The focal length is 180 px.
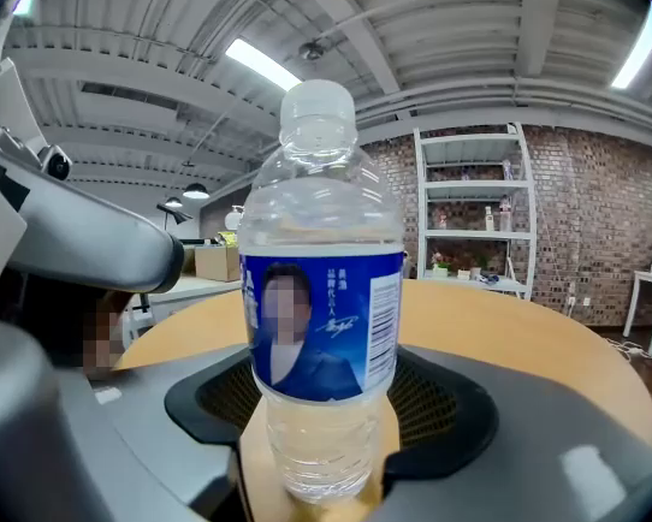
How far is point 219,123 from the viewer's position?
2368mm

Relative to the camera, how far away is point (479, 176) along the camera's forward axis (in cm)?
158.9

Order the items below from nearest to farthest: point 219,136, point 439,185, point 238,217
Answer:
point 238,217 < point 439,185 < point 219,136

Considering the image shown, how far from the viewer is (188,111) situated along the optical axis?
1.892 metres

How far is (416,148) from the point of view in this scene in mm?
1421

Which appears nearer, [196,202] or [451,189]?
[451,189]

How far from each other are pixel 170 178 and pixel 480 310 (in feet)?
22.139

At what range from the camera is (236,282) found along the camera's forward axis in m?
0.680

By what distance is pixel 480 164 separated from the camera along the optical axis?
60.19 inches

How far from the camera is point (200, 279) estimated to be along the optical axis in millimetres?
678

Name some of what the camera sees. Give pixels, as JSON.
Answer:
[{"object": "bottle", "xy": [318, 302]}]

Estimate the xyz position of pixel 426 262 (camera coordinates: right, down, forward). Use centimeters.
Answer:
(121.0, 2.4, 203.2)

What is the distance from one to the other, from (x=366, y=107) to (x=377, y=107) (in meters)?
0.148

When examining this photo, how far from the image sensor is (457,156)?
1.540m

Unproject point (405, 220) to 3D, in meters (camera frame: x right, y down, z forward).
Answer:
(1.015, -0.508, 2.165)

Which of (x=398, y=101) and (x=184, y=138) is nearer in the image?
(x=398, y=101)

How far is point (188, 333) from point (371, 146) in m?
2.880

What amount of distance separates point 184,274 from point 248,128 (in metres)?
3.195
